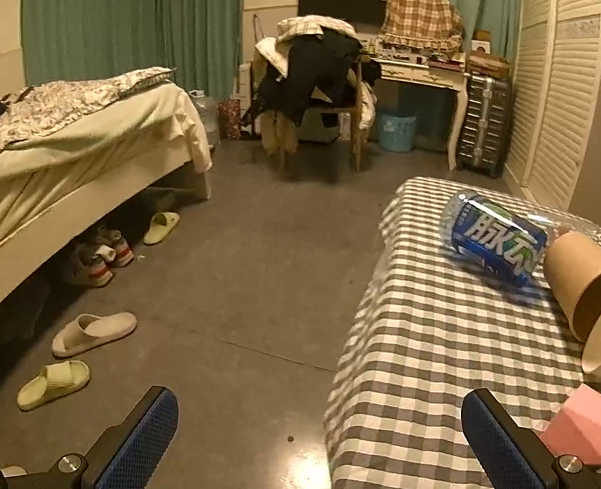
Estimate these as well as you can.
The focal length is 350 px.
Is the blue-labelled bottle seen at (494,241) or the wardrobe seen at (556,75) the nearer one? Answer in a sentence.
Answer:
Between the wardrobe seen at (556,75) and the blue-labelled bottle seen at (494,241), the nearer to the camera turns out to be the blue-labelled bottle.
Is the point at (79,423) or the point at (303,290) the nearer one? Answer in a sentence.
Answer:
Between the point at (303,290) and the point at (79,423), the nearer to the camera turns out to be the point at (79,423).
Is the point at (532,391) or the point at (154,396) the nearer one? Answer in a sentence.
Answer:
Between the point at (154,396) and the point at (532,391), the nearer to the camera turns out to be the point at (154,396).
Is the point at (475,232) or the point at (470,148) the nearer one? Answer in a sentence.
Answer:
Between the point at (470,148) and the point at (475,232), the nearer to the camera turns out to be the point at (475,232).
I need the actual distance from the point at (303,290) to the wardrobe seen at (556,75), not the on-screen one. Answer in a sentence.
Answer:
Measured point to point, the point at (303,290) and the wardrobe seen at (556,75) are 67.1 in apart.
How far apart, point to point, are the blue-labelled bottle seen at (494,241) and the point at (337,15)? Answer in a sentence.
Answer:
Taking depth into account, the blue-labelled bottle seen at (494,241) and the point at (337,15) are 104.7 in apart.
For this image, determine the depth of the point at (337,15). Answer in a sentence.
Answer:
The distance between the camera and the point at (337,15) comes out to 89.0 in.
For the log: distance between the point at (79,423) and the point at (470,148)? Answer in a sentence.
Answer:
As the crow flies, the point at (79,423) to the point at (470,148) is 97.7 in.
